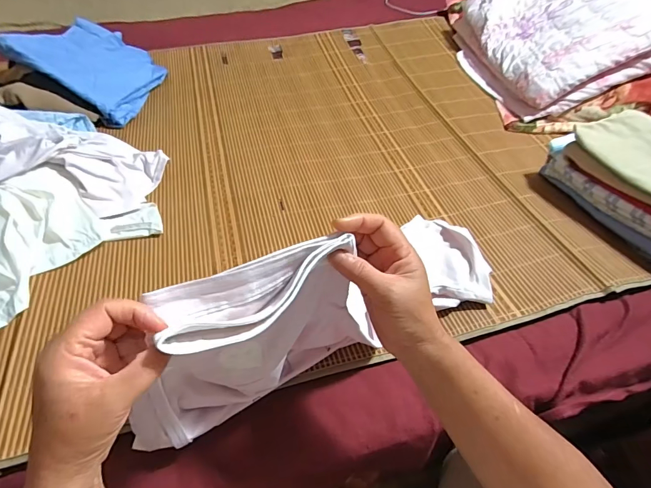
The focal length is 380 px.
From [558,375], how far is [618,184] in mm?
335

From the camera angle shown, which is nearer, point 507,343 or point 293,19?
point 507,343

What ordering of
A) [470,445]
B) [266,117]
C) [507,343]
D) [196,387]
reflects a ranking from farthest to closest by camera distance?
[266,117]
[507,343]
[196,387]
[470,445]

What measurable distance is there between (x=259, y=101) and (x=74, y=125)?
1.266ft

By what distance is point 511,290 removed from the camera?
55.8 centimetres

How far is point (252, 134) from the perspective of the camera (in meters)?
0.816

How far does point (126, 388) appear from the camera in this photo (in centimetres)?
25.8

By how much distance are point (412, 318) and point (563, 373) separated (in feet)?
0.984

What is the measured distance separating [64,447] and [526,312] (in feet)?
1.741

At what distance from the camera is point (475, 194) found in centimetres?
70.8

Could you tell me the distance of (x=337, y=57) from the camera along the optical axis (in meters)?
1.046

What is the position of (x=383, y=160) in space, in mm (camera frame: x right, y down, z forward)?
(119, -169, 777)

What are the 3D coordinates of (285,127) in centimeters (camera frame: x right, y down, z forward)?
(-8.7, -25.4, 83.7)

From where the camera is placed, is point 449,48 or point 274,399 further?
point 449,48

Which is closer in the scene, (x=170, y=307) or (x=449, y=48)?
(x=170, y=307)

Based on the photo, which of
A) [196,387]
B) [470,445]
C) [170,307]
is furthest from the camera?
[196,387]

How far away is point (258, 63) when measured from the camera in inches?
40.17

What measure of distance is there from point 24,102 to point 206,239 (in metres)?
0.501

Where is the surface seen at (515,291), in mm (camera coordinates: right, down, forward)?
(279, 70, 557)

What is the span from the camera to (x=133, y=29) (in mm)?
1072

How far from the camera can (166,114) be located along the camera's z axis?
2.796 ft

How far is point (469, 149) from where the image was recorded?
0.800 m

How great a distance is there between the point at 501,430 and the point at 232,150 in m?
0.665
